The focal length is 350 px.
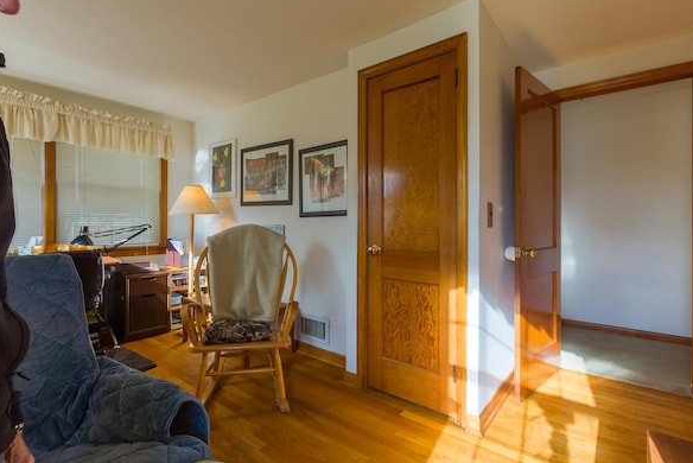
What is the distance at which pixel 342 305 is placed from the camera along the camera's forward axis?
2.75 meters

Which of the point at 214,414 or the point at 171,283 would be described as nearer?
the point at 214,414

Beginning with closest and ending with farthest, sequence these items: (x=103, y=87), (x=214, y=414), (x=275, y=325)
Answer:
(x=214, y=414) → (x=275, y=325) → (x=103, y=87)

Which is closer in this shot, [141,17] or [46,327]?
[46,327]

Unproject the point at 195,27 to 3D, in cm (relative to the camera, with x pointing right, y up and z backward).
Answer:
(-93, 126, -217)

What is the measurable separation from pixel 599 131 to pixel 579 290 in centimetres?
165

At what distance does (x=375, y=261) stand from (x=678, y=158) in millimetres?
3080

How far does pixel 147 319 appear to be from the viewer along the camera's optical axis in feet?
11.1

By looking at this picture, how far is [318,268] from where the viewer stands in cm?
293

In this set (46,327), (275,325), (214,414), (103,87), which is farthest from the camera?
(103,87)

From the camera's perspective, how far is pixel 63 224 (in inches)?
132

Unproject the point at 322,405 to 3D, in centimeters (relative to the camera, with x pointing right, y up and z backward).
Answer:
(-14, -104, -213)

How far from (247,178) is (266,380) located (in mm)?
1936

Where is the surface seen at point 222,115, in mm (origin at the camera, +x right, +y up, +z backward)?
(-1351, 1269, -3863)

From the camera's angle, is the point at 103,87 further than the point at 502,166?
Yes

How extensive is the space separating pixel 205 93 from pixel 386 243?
232cm

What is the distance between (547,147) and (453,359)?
1.57m

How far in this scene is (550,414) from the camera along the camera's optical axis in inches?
78.5

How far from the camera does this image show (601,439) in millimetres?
1746

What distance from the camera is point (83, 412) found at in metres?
1.19

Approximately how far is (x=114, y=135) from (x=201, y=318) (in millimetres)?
2449

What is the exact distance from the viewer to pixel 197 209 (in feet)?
11.1

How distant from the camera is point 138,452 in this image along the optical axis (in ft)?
3.32
